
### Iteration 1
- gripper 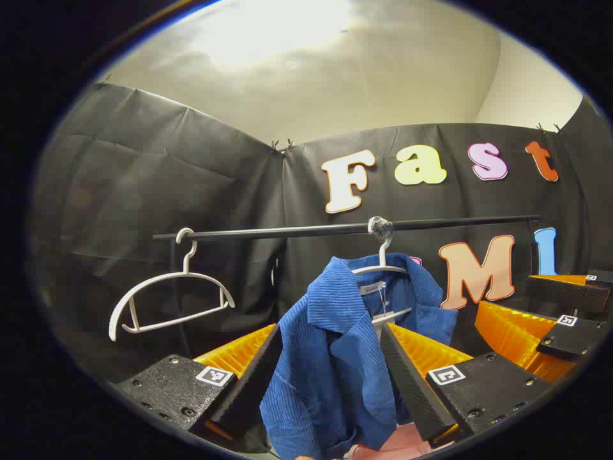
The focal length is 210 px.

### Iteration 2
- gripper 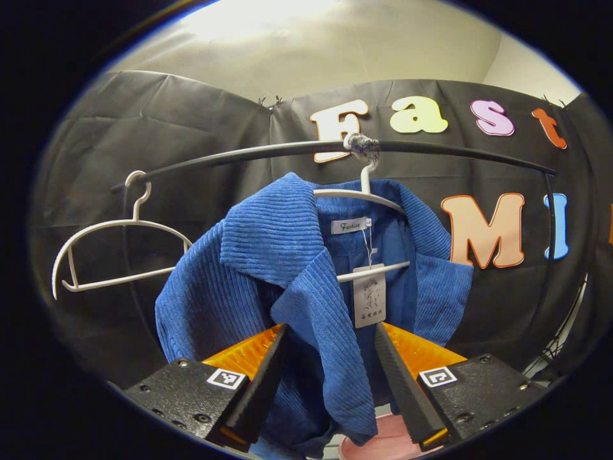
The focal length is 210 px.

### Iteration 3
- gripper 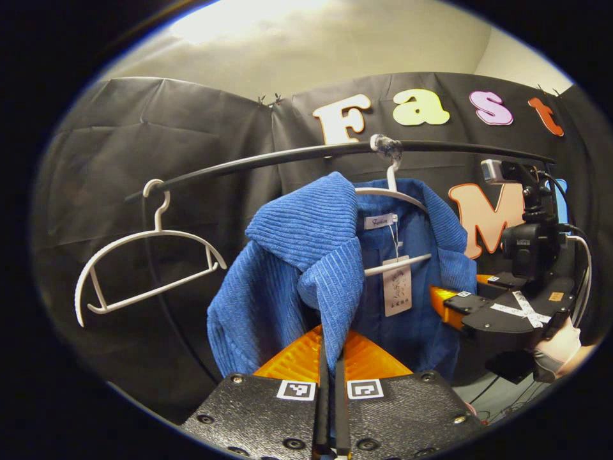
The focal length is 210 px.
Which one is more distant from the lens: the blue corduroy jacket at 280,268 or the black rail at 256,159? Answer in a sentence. Given the blue corduroy jacket at 280,268 and the black rail at 256,159, the farther one from the lens is the black rail.
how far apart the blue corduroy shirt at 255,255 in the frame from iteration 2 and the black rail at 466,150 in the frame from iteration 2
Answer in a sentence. Measured in 3D, the distance from the blue corduroy shirt at 255,255 in the frame from iteration 2 to the black rail at 466,150 in the frame from iteration 2 is 30.4 cm.
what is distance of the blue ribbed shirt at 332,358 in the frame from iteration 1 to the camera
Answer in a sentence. The depth of the blue ribbed shirt at 332,358 in the frame from iteration 1 is 19.2 cm.
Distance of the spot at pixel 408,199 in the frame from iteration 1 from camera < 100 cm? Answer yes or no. Yes
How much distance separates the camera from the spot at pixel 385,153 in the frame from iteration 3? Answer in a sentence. Looking through the camera, the spot at pixel 385,153 in the frame from iteration 3 is about 22.1 cm away.
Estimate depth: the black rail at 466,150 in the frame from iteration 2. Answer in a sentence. The z-distance from the camera to the black rail at 466,150 in the frame from iteration 2 is 20.2 cm.
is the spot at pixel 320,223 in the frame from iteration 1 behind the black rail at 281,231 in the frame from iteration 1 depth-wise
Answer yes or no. Yes
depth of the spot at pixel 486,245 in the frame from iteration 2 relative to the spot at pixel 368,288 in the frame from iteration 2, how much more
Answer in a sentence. Subtracting the depth of the spot at pixel 368,288 in the frame from iteration 2 from that of the spot at pixel 486,245 in the frame from iteration 2 gives 22.2 cm.
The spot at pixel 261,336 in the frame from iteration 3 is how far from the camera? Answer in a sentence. The spot at pixel 261,336 in the frame from iteration 3 appears at a camera distance of 11.8 cm.
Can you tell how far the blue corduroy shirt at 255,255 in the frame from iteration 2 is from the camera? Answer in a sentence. From where the picture was taken, the blue corduroy shirt at 255,255 in the frame from iteration 2 is about 11.7 cm away.
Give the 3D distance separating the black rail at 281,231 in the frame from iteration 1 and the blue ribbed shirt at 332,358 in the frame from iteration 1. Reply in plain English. Straight-line distance, the black rail at 281,231 in the frame from iteration 1 to the blue ribbed shirt at 332,358 in the frame from iteration 1: 21.9 cm.
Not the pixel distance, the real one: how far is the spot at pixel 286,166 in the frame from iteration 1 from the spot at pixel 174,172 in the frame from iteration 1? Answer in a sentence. Measured in 3D, the distance from the spot at pixel 286,166 in the frame from iteration 1 to the spot at pixel 174,172 in the frame from iteration 1 is 77.7 cm.
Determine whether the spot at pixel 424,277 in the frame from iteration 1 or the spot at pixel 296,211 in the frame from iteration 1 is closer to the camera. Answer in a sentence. Depth-wise, of the spot at pixel 424,277 in the frame from iteration 1 and the spot at pixel 296,211 in the frame from iteration 1, the nearer is the spot at pixel 424,277 in the frame from iteration 1.
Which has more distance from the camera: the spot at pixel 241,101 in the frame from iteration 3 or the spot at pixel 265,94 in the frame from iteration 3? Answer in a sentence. Of the spot at pixel 265,94 in the frame from iteration 3 and the spot at pixel 241,101 in the frame from iteration 3, the one with the larger depth is the spot at pixel 265,94 in the frame from iteration 3.
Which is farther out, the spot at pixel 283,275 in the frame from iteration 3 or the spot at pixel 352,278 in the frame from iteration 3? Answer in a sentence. Between the spot at pixel 283,275 in the frame from iteration 3 and the spot at pixel 352,278 in the frame from iteration 3, the more distant from the lens is the spot at pixel 283,275 in the frame from iteration 3.
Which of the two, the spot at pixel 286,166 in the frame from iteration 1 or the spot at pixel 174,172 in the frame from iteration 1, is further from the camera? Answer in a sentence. Checking the spot at pixel 286,166 in the frame from iteration 1 against the spot at pixel 174,172 in the frame from iteration 1, the farther from the camera turns out to be the spot at pixel 286,166 in the frame from iteration 1.
